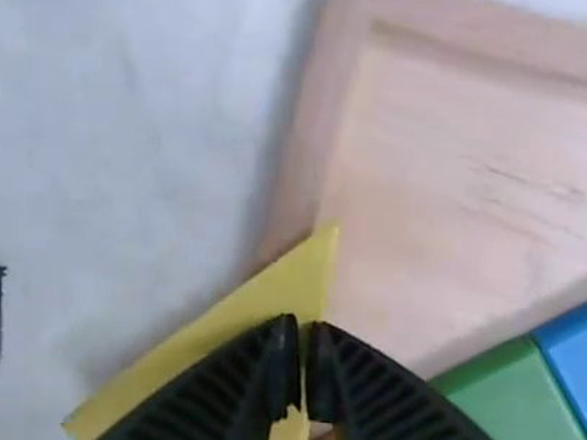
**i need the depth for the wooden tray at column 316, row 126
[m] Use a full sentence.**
By my estimate, the wooden tray at column 316, row 126 is 0.128 m from the camera.

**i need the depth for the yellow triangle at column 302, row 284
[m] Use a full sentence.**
By my estimate, the yellow triangle at column 302, row 284 is 0.128 m from the camera.

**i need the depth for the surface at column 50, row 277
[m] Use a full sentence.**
By my estimate, the surface at column 50, row 277 is 0.140 m from the camera.

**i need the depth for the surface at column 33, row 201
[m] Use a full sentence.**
By my estimate, the surface at column 33, row 201 is 0.138 m from the camera.

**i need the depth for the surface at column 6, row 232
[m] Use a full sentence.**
By my estimate, the surface at column 6, row 232 is 0.140 m from the camera.

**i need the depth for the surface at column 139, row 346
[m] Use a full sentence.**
By my estimate, the surface at column 139, row 346 is 0.141 m from the camera.

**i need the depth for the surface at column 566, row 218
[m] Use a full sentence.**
Seen from the camera, the surface at column 566, row 218 lies at a depth of 0.130 m.

